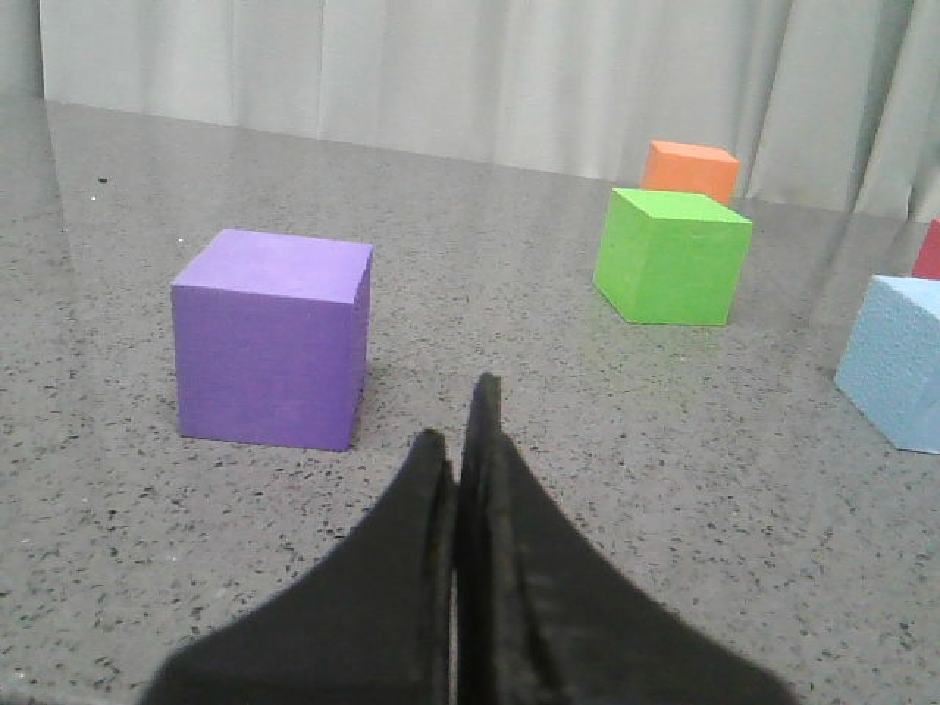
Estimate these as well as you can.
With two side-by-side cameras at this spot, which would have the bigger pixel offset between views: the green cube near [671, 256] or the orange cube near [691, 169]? The green cube
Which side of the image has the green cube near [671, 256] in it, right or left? Right
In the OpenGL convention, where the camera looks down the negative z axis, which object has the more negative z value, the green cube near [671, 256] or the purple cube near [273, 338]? The green cube
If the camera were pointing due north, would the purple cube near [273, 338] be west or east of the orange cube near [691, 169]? West
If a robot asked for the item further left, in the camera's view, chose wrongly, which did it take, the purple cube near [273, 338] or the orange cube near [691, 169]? The orange cube
